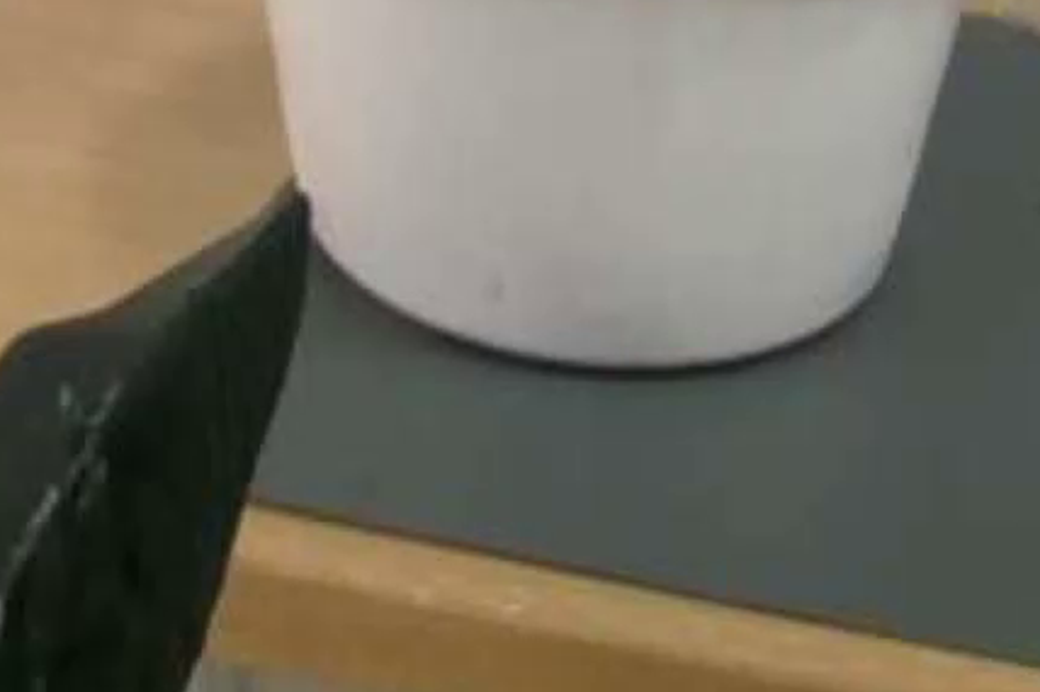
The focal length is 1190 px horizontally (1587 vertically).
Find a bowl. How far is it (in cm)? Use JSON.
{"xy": [608, 52], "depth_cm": 26.3}
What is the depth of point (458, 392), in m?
0.300
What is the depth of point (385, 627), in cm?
25.9
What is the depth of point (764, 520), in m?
0.276
